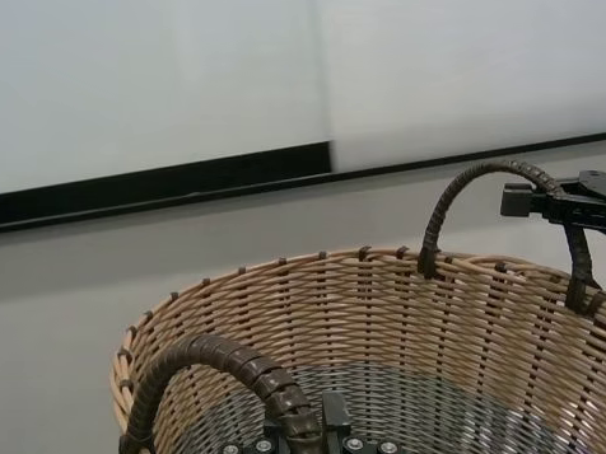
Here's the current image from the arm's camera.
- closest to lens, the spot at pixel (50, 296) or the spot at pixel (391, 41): The spot at pixel (50, 296).
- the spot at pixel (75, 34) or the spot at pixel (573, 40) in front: The spot at pixel (75, 34).
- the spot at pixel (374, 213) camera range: 29.9 in.
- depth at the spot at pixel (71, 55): 23.6 in.
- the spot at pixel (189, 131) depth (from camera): 25.2 in.
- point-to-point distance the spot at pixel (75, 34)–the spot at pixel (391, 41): 17.2 in.
